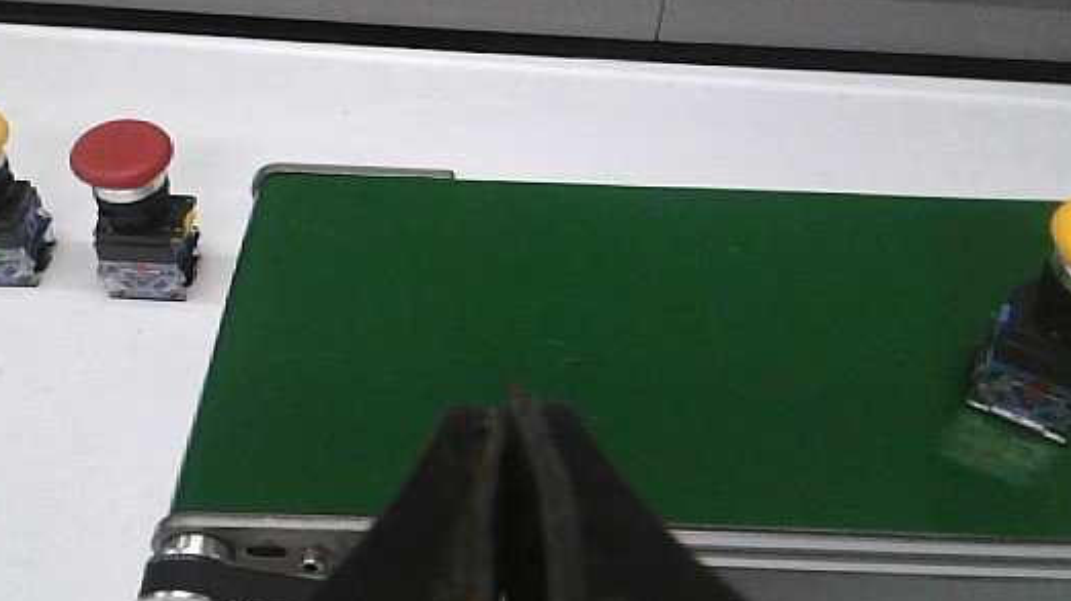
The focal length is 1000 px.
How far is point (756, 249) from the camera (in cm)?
38.2
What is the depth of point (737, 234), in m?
0.388
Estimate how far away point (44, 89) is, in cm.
54.0
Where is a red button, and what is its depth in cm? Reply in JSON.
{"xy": [122, 152], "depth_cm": 39.7}
